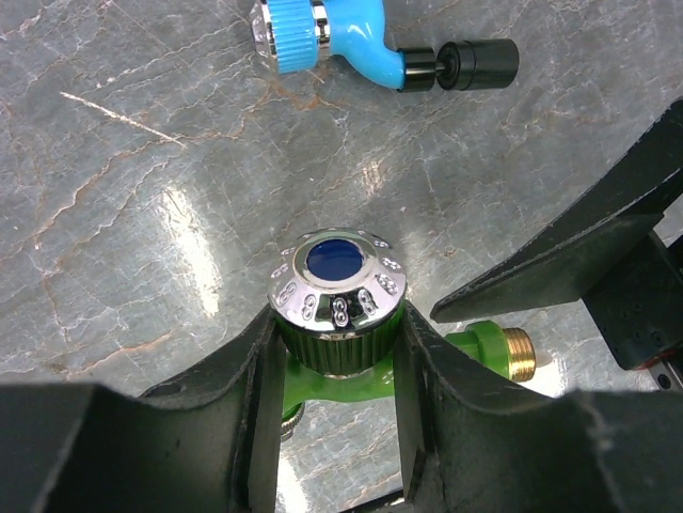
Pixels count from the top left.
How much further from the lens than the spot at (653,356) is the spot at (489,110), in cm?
10.4 centimeters

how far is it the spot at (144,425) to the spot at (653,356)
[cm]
19.2 centimeters

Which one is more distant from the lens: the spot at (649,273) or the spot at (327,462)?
the spot at (327,462)

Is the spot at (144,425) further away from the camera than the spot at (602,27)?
no

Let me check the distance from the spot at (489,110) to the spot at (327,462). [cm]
27.3 centimeters

